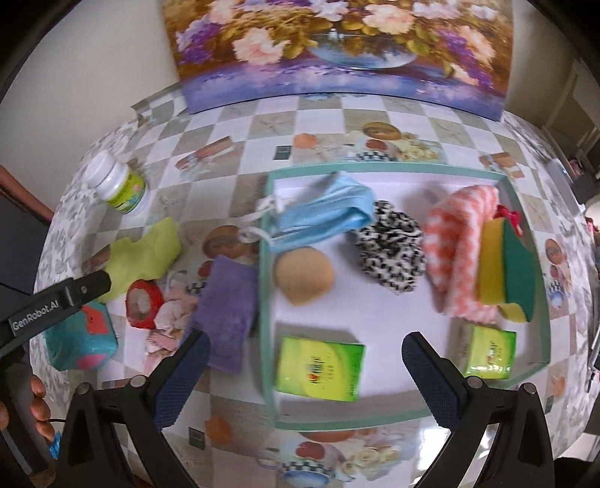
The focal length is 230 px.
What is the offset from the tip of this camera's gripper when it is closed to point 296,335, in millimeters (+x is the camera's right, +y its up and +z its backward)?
(-7, -24, -63)

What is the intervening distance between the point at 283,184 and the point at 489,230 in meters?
0.204

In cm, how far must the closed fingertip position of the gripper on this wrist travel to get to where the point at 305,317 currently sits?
6.7

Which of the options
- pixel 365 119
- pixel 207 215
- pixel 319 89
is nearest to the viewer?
pixel 207 215

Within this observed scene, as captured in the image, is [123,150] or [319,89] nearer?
[319,89]

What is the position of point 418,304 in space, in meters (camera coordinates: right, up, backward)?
(0.103, -0.036, -0.187)

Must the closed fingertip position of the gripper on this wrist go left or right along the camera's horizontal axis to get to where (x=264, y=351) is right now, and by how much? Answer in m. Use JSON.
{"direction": "left", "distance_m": 0.032}

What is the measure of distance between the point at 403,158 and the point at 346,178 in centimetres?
10.8

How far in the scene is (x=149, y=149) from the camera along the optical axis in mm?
316

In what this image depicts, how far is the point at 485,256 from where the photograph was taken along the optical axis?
144 mm

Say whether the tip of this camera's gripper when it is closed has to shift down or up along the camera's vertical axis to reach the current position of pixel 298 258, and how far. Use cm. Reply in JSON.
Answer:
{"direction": "up", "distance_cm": 4.1}

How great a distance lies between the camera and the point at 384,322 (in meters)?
0.187

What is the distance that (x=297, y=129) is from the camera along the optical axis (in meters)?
0.274

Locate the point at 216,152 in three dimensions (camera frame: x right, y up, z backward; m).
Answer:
(-0.122, 0.156, -0.280)

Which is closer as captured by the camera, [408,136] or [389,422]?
[389,422]

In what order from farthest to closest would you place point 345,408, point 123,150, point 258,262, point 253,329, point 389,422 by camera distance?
1. point 123,150
2. point 258,262
3. point 253,329
4. point 345,408
5. point 389,422

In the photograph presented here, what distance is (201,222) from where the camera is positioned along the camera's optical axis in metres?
0.244

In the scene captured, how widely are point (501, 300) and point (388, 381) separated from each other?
115 millimetres

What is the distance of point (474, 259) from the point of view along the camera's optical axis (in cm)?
14.9

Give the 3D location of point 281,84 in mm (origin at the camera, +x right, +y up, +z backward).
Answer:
(-37, 291, -289)

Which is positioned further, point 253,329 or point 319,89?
point 319,89

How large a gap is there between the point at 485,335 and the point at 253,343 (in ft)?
0.686

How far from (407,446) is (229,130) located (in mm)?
451

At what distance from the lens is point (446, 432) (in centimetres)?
14.6

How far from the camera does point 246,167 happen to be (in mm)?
262

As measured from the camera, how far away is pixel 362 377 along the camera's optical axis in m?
0.175
